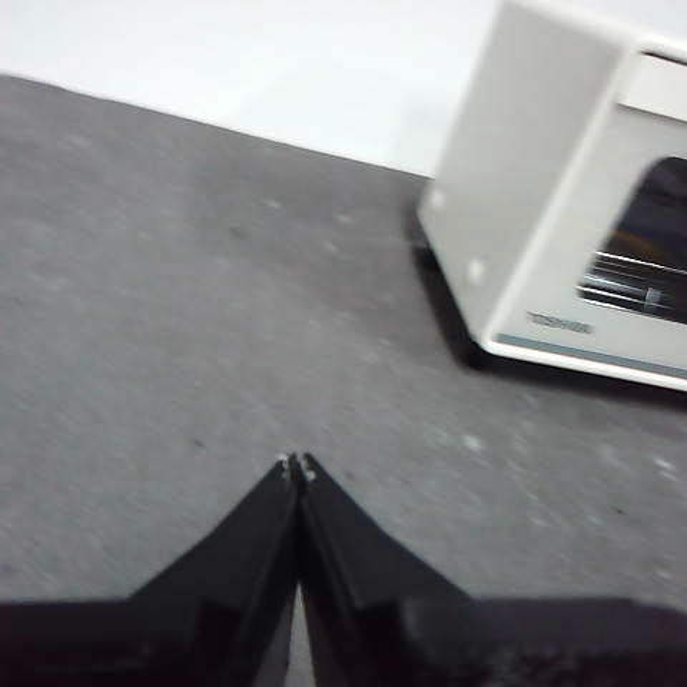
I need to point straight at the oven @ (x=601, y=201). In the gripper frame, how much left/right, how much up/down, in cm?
15.7cm to the right, 2.2cm up.
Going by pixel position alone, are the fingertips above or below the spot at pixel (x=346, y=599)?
Above.
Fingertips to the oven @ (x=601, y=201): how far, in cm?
About 28.7cm.
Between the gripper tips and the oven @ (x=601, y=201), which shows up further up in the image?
The oven @ (x=601, y=201).
